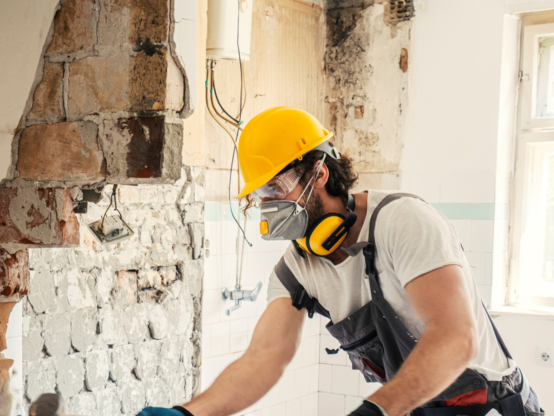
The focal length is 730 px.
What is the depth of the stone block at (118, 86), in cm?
175.6
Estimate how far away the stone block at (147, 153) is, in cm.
176.7
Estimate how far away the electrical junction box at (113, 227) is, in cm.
319.3
